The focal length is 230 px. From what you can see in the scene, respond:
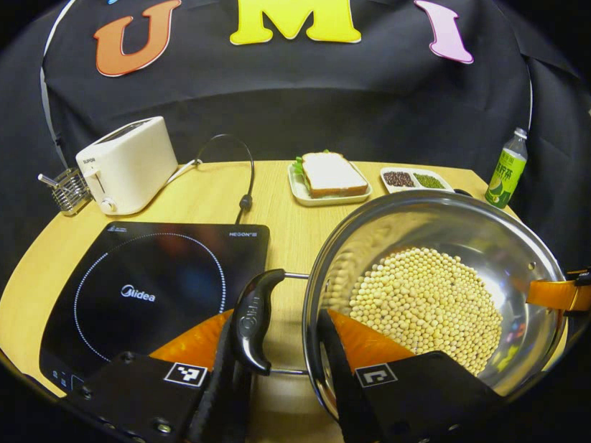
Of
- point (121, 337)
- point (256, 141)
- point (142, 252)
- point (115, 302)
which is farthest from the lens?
point (256, 141)

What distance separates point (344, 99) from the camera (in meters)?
0.498

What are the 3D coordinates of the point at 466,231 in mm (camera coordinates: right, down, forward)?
(189, 15, 203)

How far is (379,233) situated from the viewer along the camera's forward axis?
200mm

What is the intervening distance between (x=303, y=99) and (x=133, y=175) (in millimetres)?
437

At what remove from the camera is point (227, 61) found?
0.422 m

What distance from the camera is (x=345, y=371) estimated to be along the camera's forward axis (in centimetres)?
7.1

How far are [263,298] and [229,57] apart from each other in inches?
23.87

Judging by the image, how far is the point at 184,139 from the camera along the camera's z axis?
0.542 meters

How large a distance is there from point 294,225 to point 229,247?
0.123 m

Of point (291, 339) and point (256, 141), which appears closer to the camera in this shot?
point (291, 339)

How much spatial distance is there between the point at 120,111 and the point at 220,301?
68.5cm

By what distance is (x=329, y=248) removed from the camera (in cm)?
15.7

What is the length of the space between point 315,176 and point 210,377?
37.4 centimetres

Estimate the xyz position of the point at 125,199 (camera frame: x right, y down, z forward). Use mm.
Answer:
(-312, -42, 336)

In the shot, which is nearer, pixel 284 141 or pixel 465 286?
pixel 465 286

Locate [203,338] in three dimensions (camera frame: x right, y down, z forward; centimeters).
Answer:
(-4.6, 6.8, 9.6)

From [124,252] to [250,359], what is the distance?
0.243 meters

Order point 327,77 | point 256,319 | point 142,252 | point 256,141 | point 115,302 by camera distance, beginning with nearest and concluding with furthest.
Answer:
point 256,319 < point 115,302 < point 142,252 < point 327,77 < point 256,141

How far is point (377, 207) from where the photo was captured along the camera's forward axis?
18.7 centimetres

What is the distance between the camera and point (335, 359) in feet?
0.268

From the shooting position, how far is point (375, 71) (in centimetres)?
44.2
